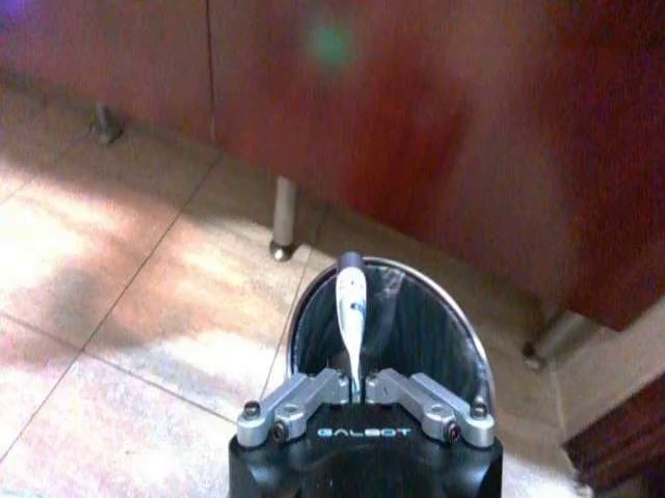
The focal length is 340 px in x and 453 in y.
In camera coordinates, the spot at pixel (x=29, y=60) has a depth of 60.1 cm.
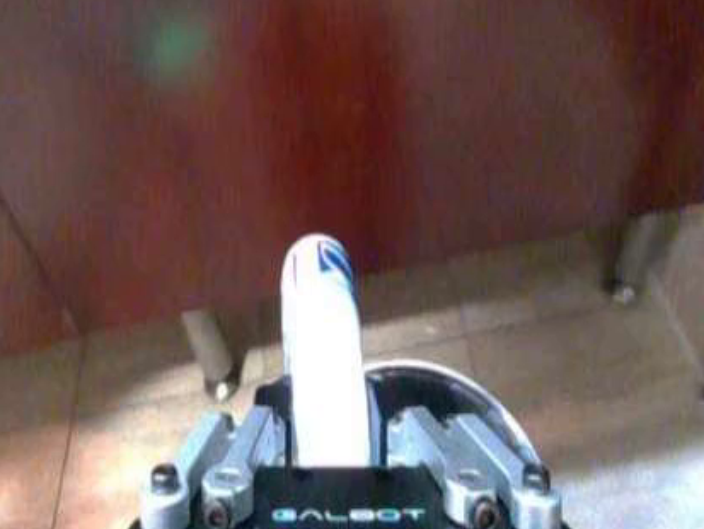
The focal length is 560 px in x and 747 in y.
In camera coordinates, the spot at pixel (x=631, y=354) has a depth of 80.8 cm.
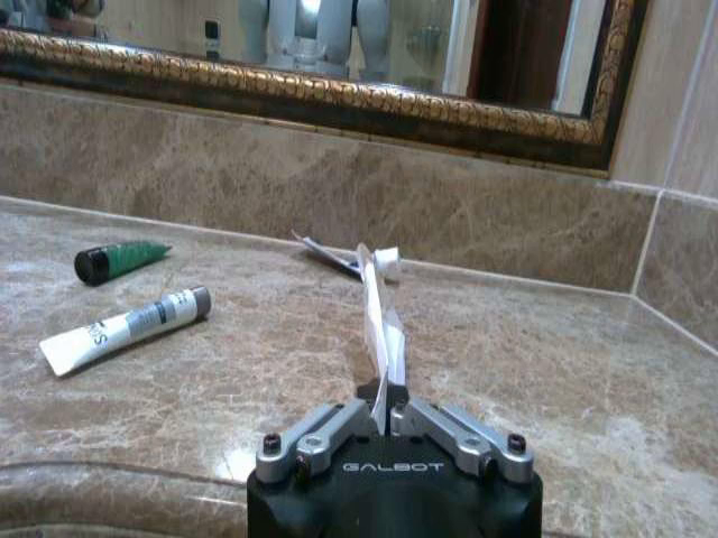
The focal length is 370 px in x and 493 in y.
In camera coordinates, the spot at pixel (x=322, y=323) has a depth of 35.5 cm.
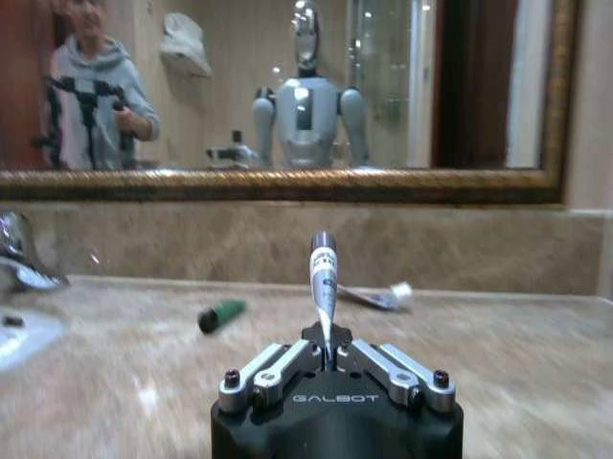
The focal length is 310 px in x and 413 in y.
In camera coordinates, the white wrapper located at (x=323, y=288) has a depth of 23.4 cm.
